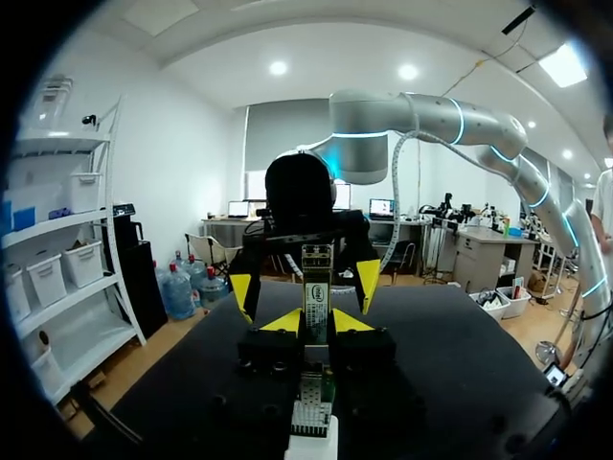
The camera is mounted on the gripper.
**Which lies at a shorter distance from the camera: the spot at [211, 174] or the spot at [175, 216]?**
The spot at [175, 216].

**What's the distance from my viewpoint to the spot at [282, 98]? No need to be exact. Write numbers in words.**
Two hundred fifty-four centimetres.

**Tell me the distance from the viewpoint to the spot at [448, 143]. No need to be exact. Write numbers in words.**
Twenty-nine centimetres.

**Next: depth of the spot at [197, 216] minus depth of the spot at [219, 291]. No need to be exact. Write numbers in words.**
Ninety-three centimetres.

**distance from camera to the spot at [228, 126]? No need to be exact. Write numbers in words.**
Two hundred seventy-one centimetres.

